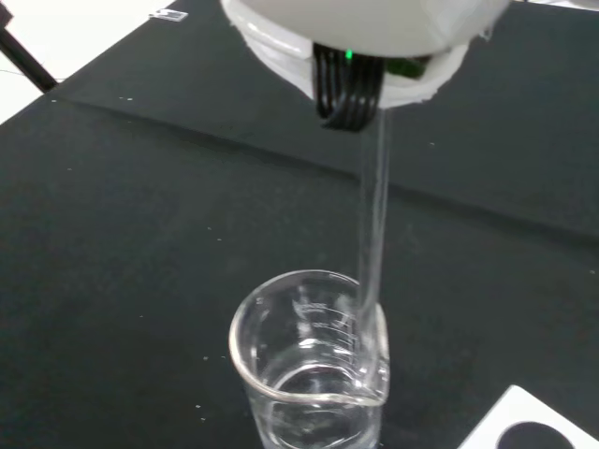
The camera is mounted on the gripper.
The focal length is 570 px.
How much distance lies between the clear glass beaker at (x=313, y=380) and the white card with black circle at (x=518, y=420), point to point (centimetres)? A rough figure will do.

12 cm

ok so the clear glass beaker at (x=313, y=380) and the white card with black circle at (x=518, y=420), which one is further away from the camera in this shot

the clear glass beaker

